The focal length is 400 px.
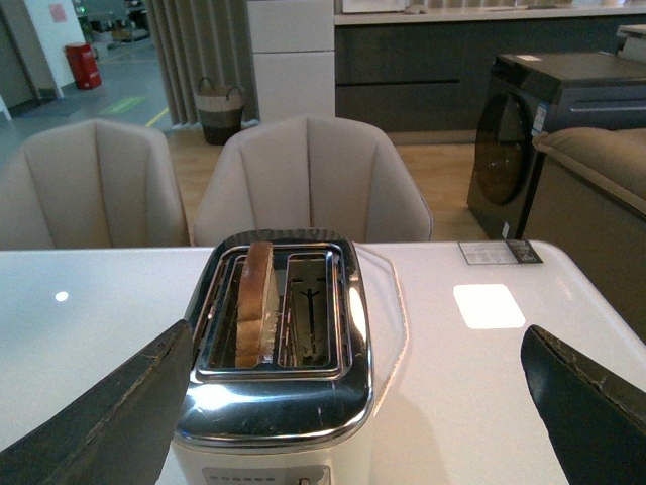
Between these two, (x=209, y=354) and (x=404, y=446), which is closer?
(x=209, y=354)

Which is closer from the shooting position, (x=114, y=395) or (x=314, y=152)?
(x=114, y=395)

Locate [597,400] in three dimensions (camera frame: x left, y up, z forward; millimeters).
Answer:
(-52, -29, 76)

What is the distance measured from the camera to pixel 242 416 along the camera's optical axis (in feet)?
0.844

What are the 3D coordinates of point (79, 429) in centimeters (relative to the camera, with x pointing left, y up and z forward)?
(3.9, -3.0, 6.4)

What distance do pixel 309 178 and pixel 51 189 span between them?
60.9cm

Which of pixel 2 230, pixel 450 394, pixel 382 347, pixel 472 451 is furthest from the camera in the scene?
pixel 2 230

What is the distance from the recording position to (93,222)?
973 mm

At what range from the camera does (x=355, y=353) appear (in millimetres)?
297

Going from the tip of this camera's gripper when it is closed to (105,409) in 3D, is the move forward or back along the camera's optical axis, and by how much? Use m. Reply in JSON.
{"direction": "back", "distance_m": 0.032}

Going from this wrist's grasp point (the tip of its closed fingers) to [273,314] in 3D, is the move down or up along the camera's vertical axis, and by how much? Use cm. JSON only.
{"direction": "down", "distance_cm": 3.3}

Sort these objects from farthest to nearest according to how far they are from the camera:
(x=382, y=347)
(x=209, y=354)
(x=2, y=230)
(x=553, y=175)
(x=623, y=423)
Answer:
1. (x=553, y=175)
2. (x=2, y=230)
3. (x=382, y=347)
4. (x=209, y=354)
5. (x=623, y=423)

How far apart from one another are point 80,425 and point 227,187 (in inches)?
32.27

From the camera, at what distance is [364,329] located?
31.9 centimetres

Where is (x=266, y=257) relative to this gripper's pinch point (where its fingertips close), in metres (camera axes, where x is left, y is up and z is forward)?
(0.055, 0.014, 0.239)

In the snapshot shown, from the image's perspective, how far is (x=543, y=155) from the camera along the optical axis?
5.323ft

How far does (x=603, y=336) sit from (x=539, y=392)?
1.962 ft

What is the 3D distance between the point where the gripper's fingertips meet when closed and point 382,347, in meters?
0.470

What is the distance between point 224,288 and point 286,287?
0.189 feet

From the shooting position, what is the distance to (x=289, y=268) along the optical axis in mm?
415

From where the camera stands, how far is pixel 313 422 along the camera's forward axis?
25.4 centimetres

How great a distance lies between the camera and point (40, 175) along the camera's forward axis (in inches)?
36.59

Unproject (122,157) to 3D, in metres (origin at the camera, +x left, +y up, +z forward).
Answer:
(0.463, 0.208, 0.924)

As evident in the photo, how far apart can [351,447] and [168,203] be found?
2.430 feet

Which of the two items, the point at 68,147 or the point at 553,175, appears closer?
the point at 68,147

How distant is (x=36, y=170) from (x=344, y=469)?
0.999 m

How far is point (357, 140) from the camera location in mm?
893
